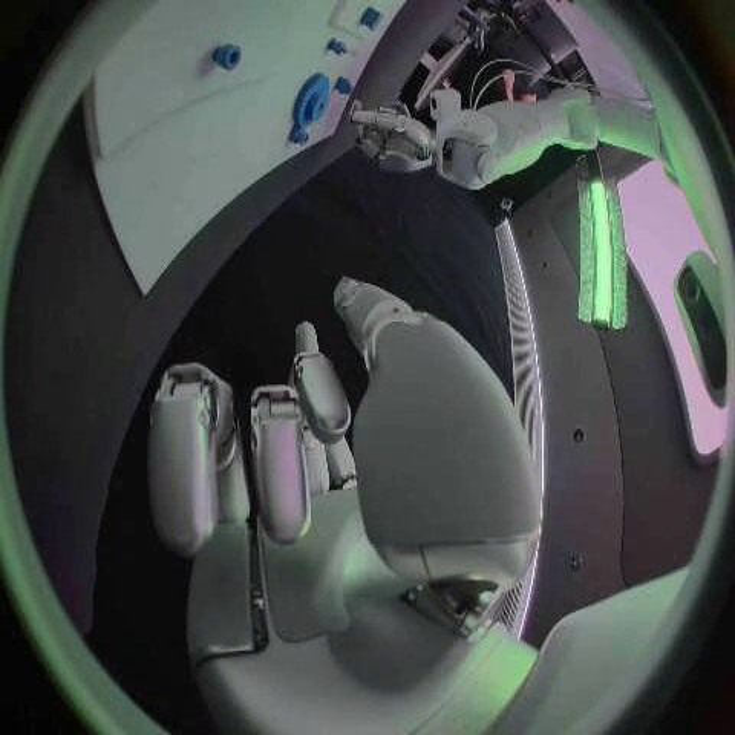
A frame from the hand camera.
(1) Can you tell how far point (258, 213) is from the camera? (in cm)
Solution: roughly 26.3 centimeters
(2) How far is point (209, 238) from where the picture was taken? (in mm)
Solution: roughly 181 millimeters
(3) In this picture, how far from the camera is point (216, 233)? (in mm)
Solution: roughly 192 millimeters
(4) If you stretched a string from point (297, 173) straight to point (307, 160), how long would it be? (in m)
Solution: roughly 0.027 meters
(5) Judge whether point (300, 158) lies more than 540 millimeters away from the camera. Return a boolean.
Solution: false
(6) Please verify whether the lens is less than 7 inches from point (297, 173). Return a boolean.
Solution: false
